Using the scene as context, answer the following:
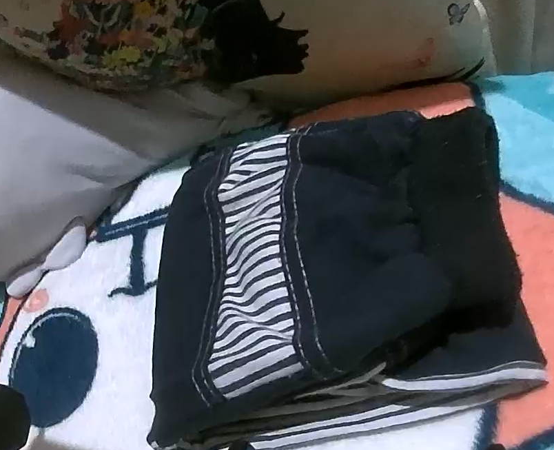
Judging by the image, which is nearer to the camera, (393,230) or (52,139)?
(393,230)

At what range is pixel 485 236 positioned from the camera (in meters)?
0.136

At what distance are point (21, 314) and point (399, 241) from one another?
301 mm

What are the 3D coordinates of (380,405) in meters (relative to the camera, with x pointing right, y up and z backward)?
(0.037, -0.066, -0.142)

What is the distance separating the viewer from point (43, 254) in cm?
31.1

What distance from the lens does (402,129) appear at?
176 mm

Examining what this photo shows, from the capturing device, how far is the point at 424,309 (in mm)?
124

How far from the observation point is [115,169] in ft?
0.989

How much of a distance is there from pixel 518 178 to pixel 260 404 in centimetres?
17.6

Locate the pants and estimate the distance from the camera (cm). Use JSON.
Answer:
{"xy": [331, 270], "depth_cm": 14.6}

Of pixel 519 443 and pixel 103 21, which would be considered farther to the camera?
pixel 103 21

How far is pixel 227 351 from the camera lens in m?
0.144

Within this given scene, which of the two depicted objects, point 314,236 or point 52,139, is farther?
point 52,139

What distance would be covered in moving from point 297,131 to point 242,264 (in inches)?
2.99

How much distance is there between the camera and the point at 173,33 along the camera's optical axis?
0.227 metres

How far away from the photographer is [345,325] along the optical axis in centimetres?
13.1

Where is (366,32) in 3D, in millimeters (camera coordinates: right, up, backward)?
(47, 121, -239)

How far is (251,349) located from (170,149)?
0.214 meters
